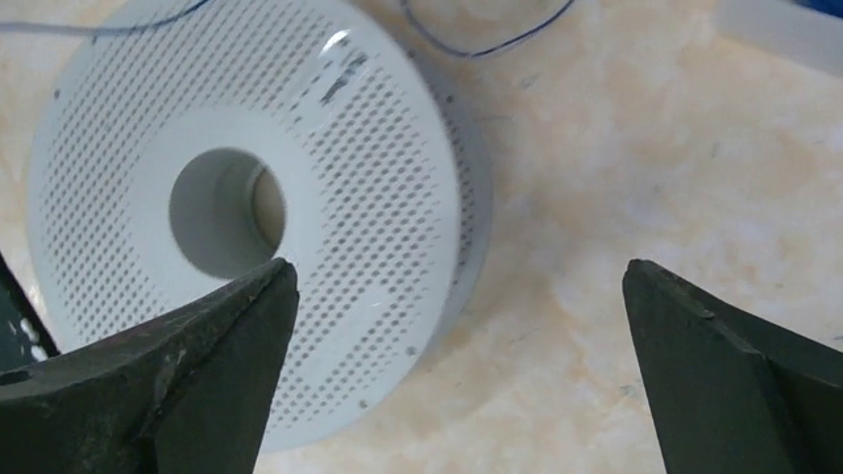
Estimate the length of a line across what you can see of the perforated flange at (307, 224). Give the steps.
Real span ≈ 20.5 cm
Edges: (55, 101), (464, 301)
Span in pixels = √((464 - 55)² + (301 - 101)²) = 455 px
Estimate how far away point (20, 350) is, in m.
0.334
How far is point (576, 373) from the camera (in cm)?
27.4
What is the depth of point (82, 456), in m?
0.066
